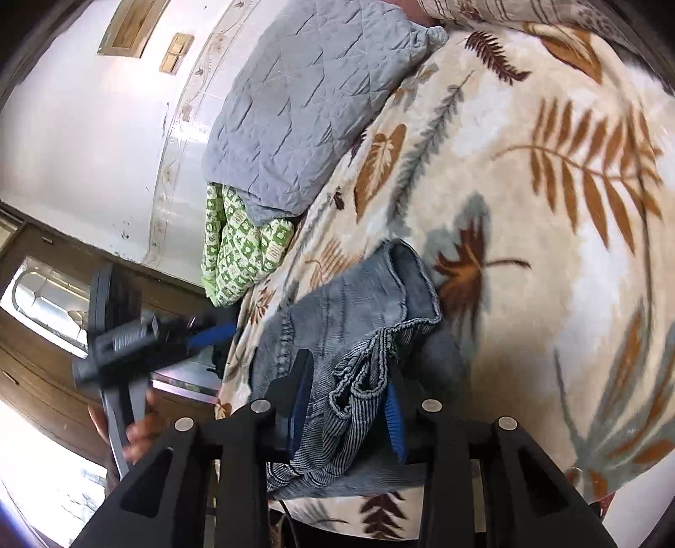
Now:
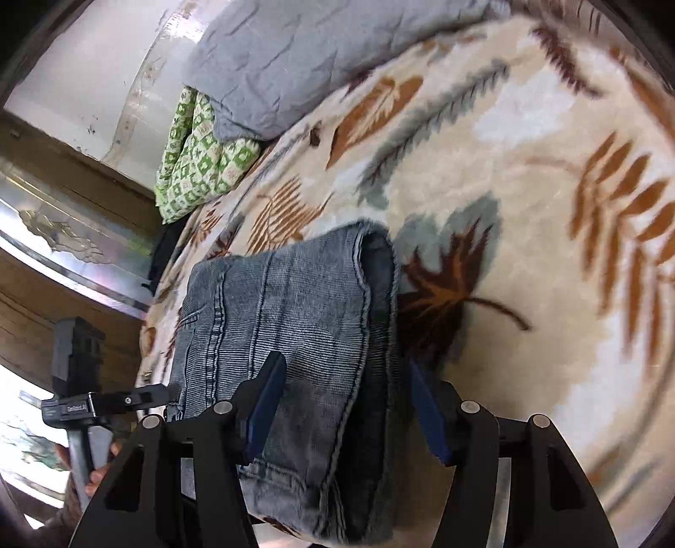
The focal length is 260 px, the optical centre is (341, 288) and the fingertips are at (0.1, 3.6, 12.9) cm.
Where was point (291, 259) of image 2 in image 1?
[341, 281]
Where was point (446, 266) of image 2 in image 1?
[462, 253]
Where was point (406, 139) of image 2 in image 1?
[408, 179]
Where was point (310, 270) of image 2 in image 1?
[357, 284]
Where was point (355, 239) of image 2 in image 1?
[384, 255]
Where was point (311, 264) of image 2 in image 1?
[357, 281]
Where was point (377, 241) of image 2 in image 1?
[399, 249]
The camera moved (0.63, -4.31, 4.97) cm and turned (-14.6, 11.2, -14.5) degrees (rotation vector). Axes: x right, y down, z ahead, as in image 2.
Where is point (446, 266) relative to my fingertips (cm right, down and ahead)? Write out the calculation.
In image 1: (462, 253)
Lens distortion: small
With the camera's turn undone = (462, 253) rotated by (14.6, -11.2, 14.5) degrees = (422, 213)
Parallax in y = 213 - 266 = -53 px
Pixels from centre = 213 - 288 = -75 px
Depth = (focal length * move down - pixels from centre * move ahead) / parallax = (260 * (-4.31) - (-75) * 4.97) / (-53) = (-1120.6 - (-372.75)) / (-53) = -747.85 / (-53) = 14.1 cm
Right of the camera ≈ 6.0 cm
Down from the camera ≈ -1.3 cm
From the fingertips = (right, down, depth) - fingertips = (6.0, -1.3, 14.1) - (0.1, 3.6, 12.9) = (5.9, -4.9, 1.2) cm
Between the fingers? no
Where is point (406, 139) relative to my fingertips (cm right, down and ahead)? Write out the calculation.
In image 1: (408, 179)
Lens distortion: too large to triangulate
Depth by eye ≈ 21.4 cm
Right of the camera ≈ 6.1 cm
Down from the camera ≈ -14.3 cm
From the fingertips = (right, down, depth) - fingertips = (6.1, -14.3, 21.4) - (0.1, 3.6, 12.9) = (6.0, -17.9, 8.5) cm
Between the fingers? no
